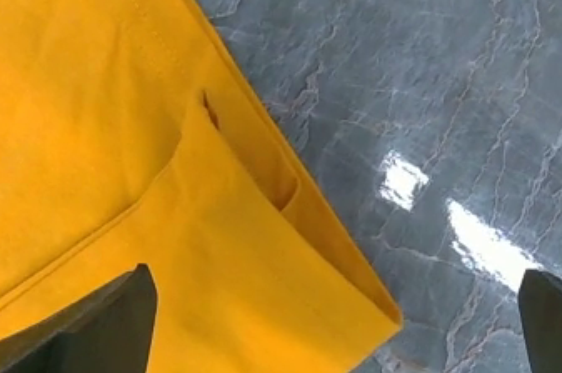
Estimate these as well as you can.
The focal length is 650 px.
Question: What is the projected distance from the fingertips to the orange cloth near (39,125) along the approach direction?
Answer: 74 millimeters

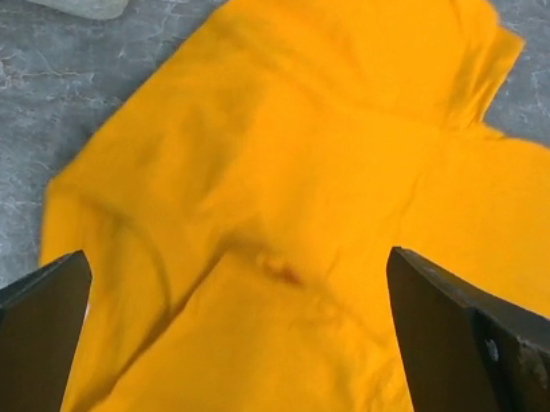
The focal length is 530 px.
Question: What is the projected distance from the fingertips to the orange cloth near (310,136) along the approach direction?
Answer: 156 millimeters

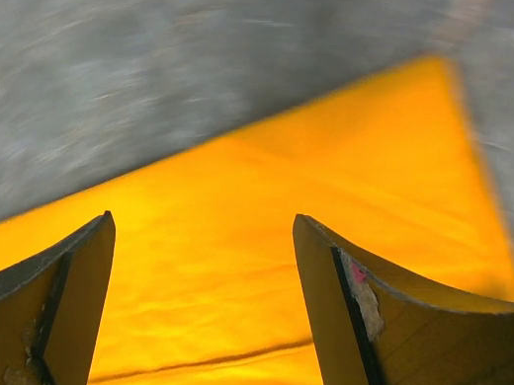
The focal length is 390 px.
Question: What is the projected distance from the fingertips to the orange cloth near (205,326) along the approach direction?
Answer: 9 millimeters

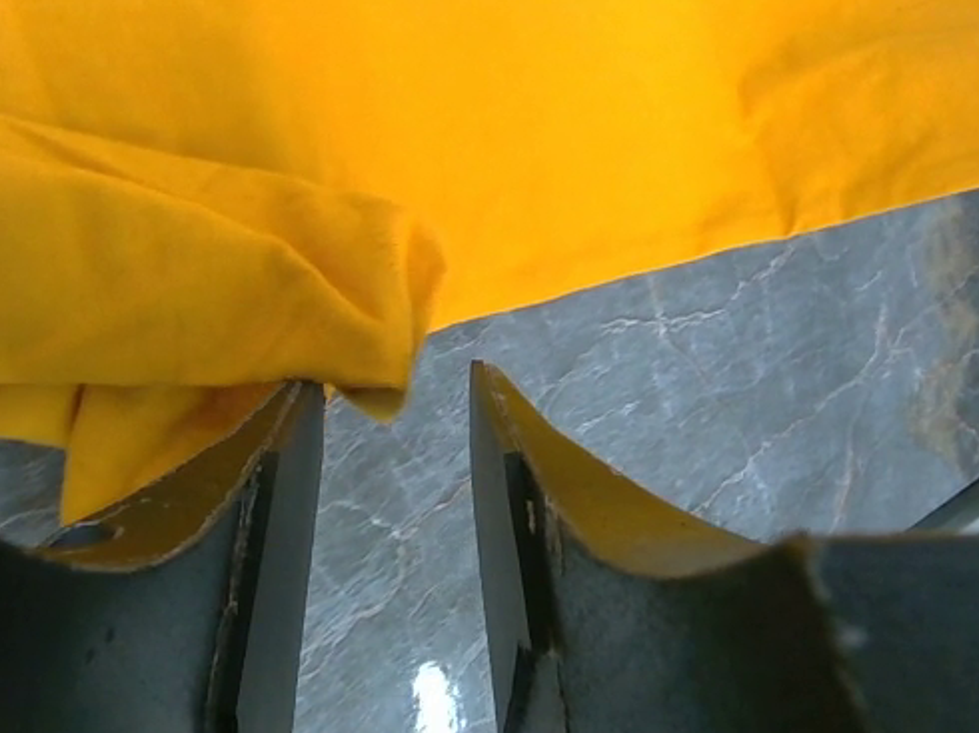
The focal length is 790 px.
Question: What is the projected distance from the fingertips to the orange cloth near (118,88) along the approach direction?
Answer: 57 millimeters

